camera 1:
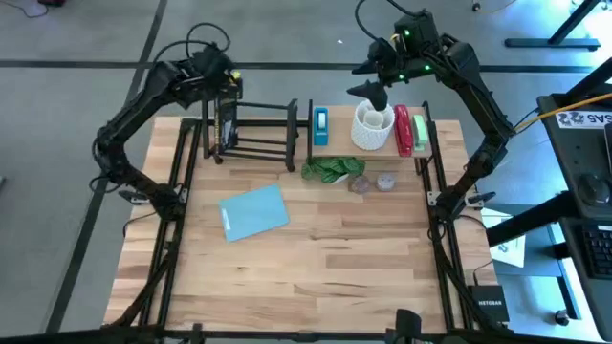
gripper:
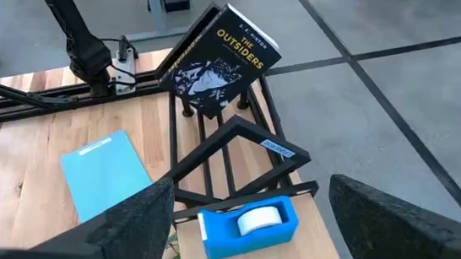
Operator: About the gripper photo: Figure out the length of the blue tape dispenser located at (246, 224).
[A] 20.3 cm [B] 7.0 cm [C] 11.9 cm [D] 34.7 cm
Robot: C
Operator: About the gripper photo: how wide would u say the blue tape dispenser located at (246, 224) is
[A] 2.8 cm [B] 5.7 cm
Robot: B
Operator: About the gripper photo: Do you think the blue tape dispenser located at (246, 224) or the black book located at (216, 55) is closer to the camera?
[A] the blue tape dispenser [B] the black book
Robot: A
